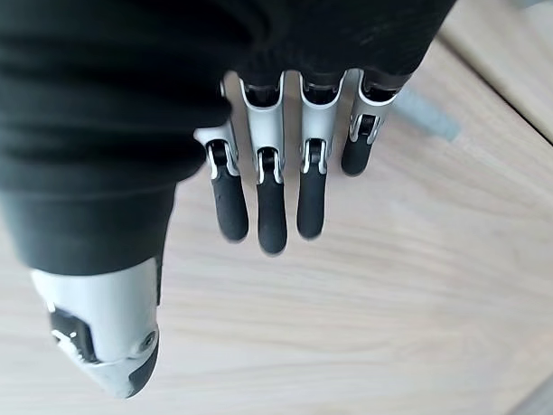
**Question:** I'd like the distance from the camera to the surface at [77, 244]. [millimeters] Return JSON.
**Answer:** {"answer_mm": 58}

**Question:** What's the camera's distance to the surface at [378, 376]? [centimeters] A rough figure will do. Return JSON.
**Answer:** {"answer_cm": 34}

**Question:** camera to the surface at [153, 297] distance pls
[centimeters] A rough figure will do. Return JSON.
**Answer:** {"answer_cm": 8}

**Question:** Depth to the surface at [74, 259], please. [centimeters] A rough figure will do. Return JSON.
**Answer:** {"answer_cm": 6}

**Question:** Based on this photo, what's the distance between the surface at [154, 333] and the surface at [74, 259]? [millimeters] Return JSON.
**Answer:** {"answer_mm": 37}

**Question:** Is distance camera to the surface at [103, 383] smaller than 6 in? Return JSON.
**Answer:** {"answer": true}

